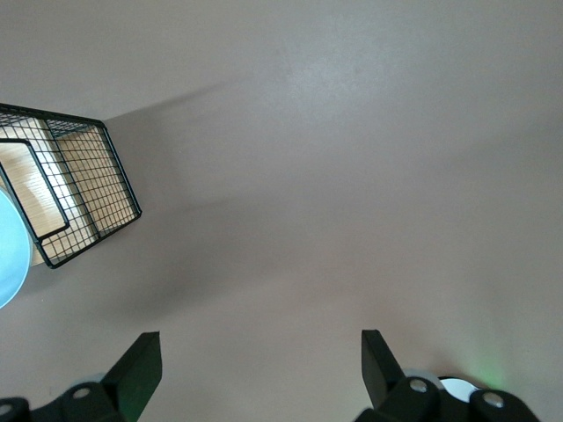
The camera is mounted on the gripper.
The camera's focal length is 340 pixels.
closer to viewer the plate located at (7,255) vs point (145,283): the plate located at (7,255)
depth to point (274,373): 62.6 centimeters
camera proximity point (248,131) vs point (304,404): point (248,131)
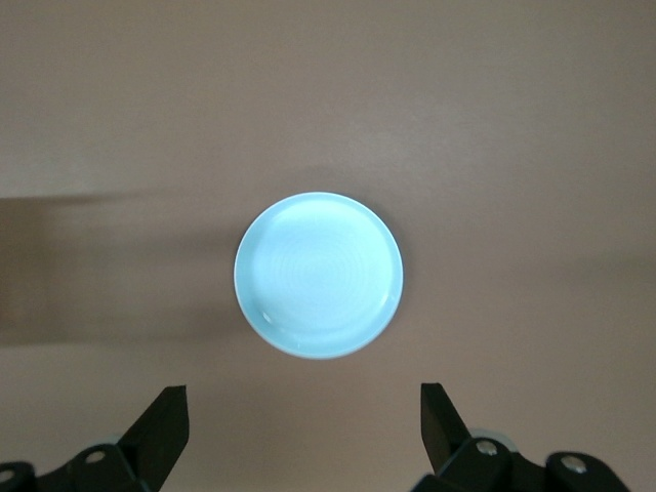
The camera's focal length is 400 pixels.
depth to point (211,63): 41.7 centimeters
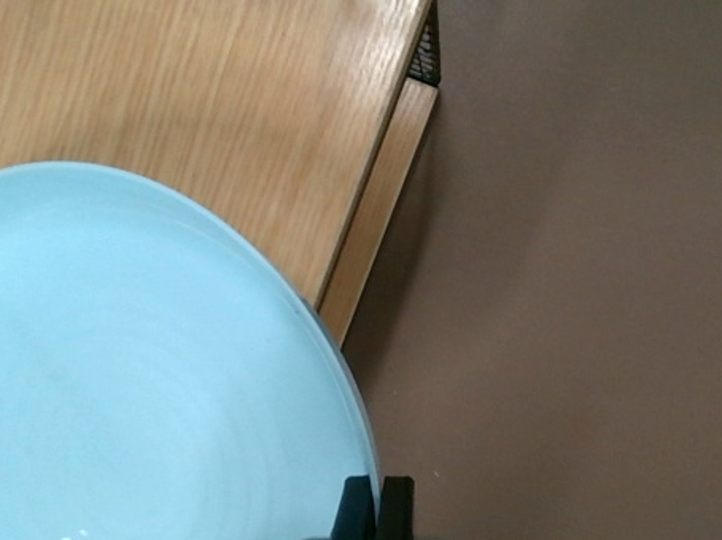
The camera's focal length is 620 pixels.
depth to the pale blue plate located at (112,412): 18.3 centimeters
